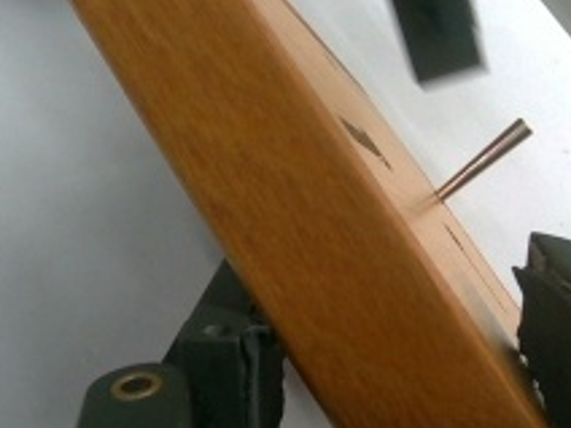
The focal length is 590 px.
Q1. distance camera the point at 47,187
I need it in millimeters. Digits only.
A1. 180

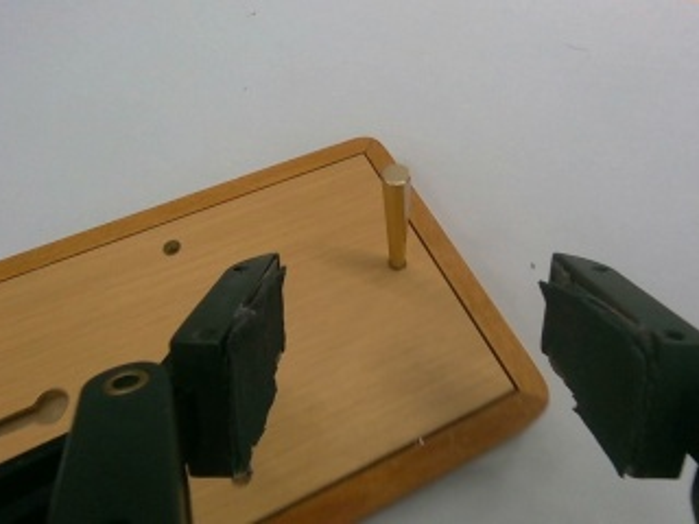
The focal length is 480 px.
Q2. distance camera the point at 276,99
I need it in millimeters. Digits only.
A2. 235

